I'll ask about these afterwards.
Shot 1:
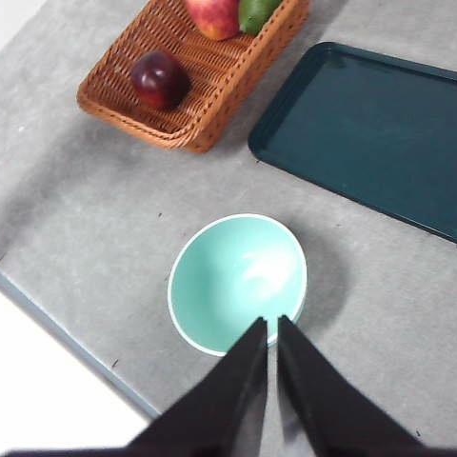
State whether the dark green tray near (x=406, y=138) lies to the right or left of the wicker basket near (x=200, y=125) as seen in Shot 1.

Right.

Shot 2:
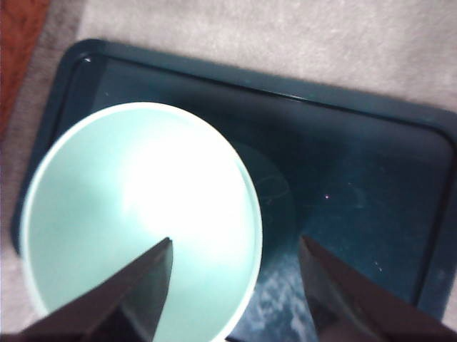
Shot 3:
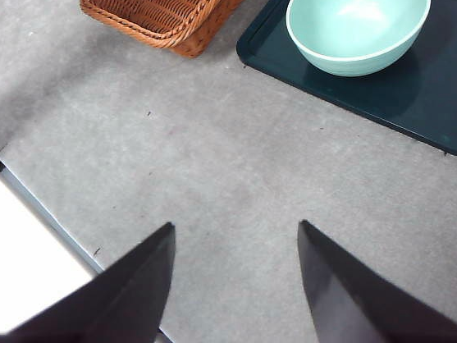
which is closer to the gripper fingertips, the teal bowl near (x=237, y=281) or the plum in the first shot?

The teal bowl.

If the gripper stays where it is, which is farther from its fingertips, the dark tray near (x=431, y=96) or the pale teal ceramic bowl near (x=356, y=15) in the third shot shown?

The pale teal ceramic bowl.

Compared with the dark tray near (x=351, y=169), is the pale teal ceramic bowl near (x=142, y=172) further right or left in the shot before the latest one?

Left.

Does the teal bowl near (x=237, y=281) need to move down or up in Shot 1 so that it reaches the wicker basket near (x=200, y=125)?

Up.

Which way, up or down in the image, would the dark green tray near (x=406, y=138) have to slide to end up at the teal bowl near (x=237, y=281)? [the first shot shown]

Down.

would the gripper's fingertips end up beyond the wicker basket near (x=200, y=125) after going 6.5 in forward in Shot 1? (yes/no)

No.

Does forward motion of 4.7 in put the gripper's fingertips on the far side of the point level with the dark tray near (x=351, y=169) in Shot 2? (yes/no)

Yes.

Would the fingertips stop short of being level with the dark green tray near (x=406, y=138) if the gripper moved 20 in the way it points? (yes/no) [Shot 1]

No.

